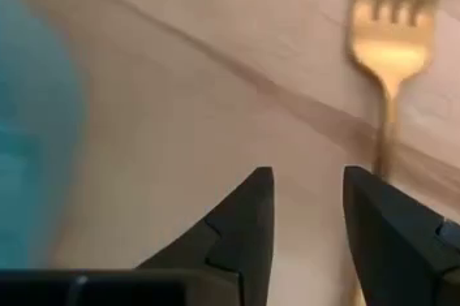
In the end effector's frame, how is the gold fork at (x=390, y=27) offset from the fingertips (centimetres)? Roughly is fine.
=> It's 3 centimetres right, 3 centimetres up and 4 centimetres forward in the gripper's frame.
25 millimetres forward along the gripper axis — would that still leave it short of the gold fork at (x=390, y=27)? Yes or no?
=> Yes
